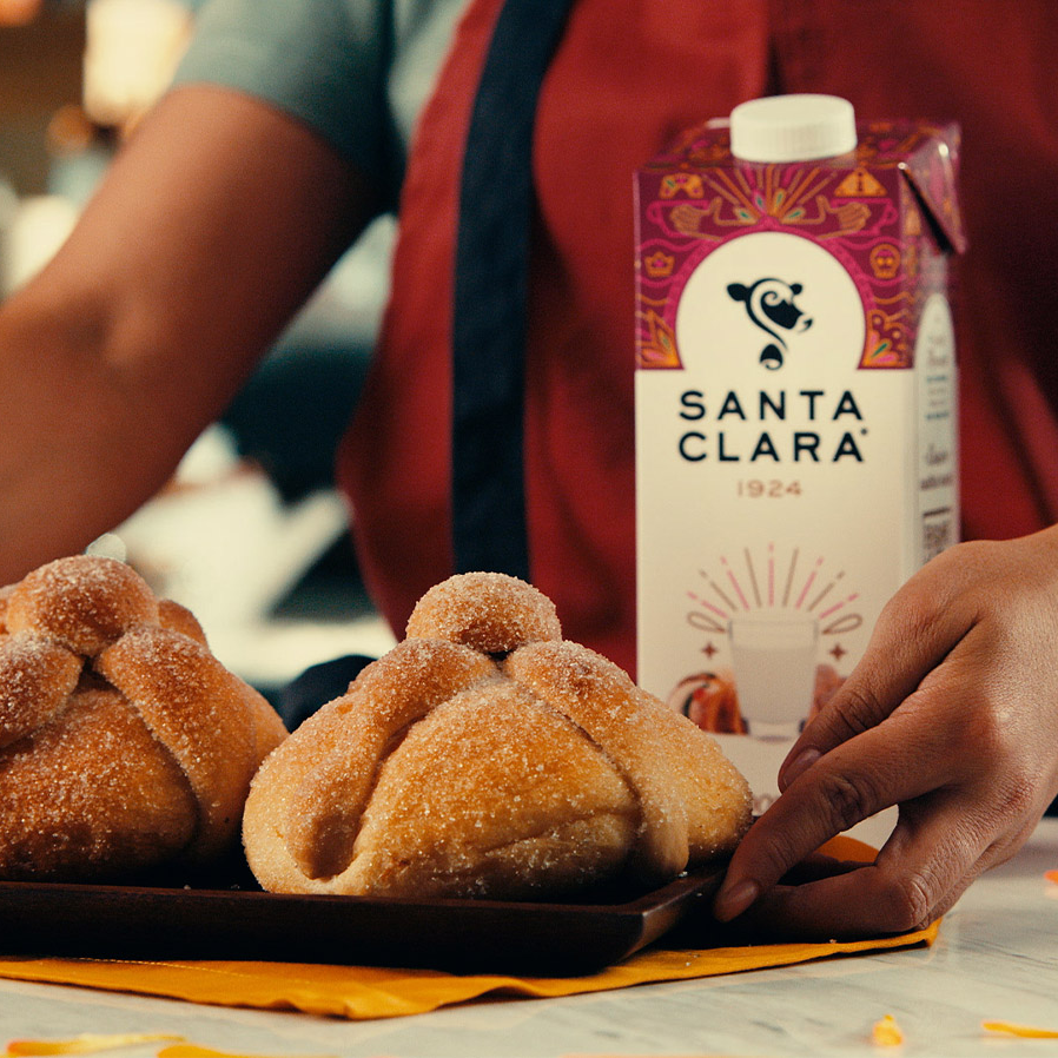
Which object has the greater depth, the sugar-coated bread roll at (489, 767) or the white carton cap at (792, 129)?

The white carton cap

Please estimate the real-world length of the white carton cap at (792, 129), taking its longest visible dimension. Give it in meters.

0.036 m

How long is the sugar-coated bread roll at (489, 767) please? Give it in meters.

0.113 m

